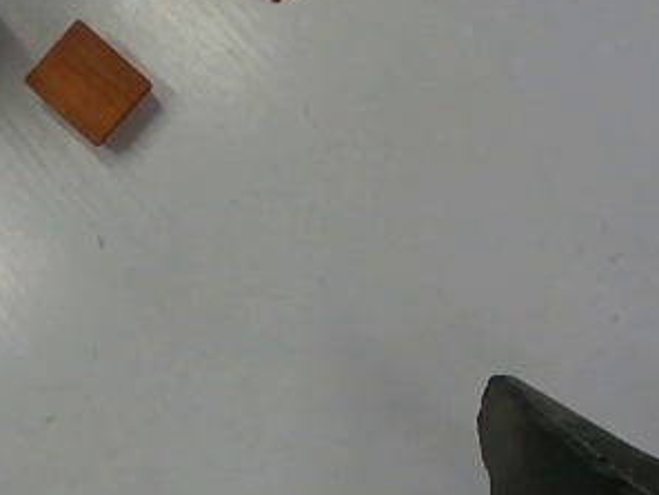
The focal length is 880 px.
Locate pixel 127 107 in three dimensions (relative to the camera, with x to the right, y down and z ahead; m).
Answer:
(-0.071, -0.049, 0.303)

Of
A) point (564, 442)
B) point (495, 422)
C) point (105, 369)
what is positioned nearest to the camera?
point (564, 442)

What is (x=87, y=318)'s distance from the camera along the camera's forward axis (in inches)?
12.48

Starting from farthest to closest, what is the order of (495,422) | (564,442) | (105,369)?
(105,369) → (495,422) → (564,442)

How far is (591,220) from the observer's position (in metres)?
0.330

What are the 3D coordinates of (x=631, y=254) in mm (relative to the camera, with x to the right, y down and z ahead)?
(111, 3, 331)

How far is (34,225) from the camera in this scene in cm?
31.7

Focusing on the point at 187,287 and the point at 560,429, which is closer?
the point at 560,429

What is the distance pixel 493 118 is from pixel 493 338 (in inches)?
3.19

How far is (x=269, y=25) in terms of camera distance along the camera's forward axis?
0.325 meters

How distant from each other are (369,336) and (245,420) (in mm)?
55

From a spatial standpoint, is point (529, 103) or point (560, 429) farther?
point (529, 103)

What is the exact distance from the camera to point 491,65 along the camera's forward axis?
12.98 inches

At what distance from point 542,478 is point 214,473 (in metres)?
0.219

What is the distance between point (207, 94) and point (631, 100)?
0.513 ft

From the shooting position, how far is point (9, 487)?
0.313 metres

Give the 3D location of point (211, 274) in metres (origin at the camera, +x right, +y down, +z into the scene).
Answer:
(-0.044, 0.010, 0.321)

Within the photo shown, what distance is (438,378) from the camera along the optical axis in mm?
324

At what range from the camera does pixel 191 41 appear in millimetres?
323

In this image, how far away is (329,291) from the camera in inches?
12.72

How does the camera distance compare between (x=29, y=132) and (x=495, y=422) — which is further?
(x=29, y=132)

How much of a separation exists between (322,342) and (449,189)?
7.3 centimetres

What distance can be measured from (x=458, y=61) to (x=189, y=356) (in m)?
0.147
